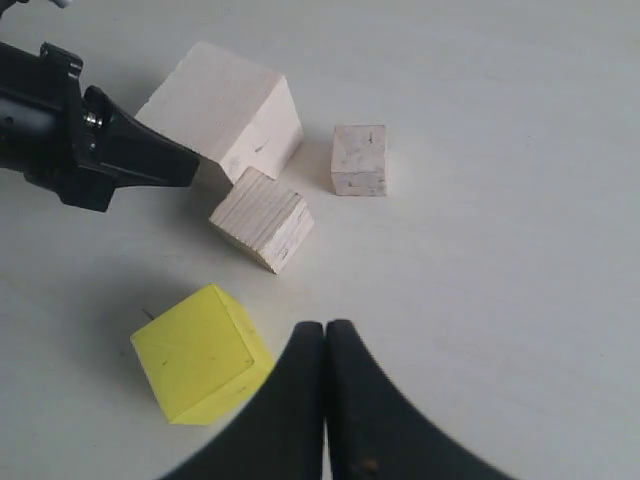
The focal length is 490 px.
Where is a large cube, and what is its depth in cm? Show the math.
Location: (225, 114)
Opposite edges: (172, 72), (291, 153)
Size in pixels = √((291 - 172)² + (153 - 72)²) = 144 px
Physical size ≈ 10.8 cm
Depth = focal length × physical size / size in pixels = 490 × 10.8 / 144 = 36.8 cm
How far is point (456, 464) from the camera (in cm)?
6.3
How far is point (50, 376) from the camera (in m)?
0.374
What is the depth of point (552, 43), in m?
0.412
